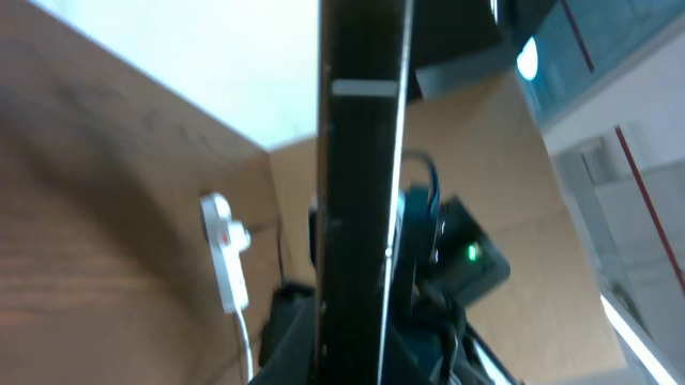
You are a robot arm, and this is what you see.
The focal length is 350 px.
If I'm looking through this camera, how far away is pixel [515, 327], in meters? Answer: 0.896 meters.
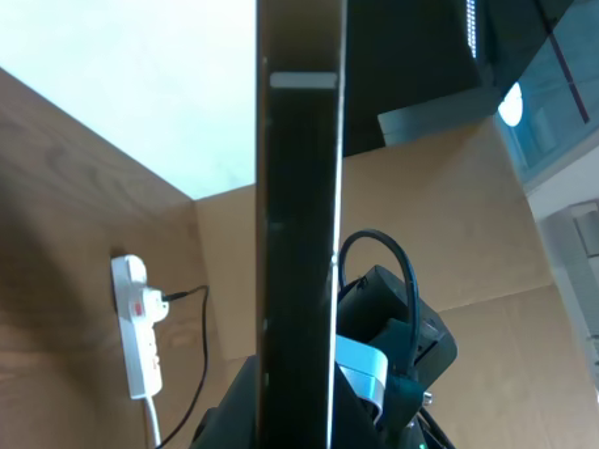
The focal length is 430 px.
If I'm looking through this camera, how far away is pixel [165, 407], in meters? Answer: 0.685 meters.
